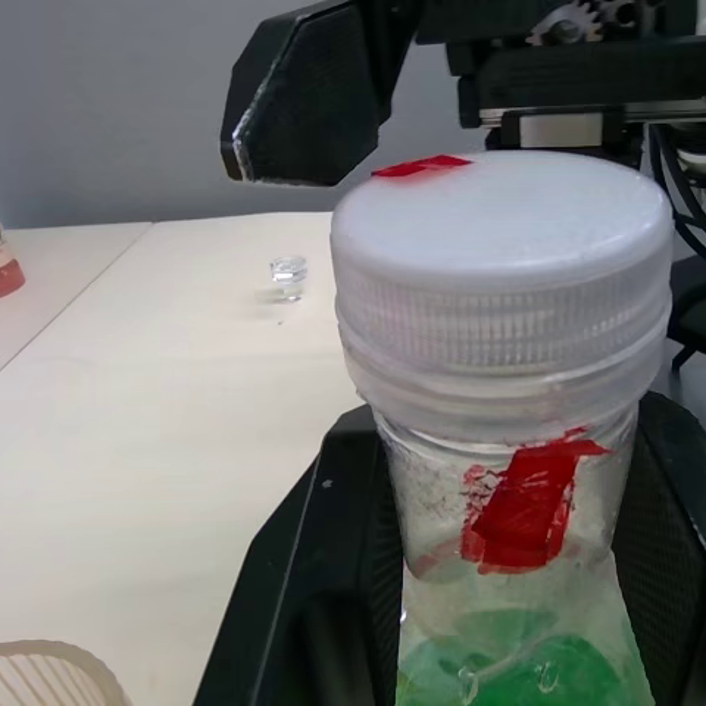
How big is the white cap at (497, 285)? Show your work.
Actual size ≈ 3.5 cm
Edges: (339, 322), (669, 246)
Size in the image = √((669 - 339)² + (322 - 246)²) = 339 px
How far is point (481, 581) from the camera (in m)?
0.075
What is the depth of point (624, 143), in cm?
11.7
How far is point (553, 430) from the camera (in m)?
0.059
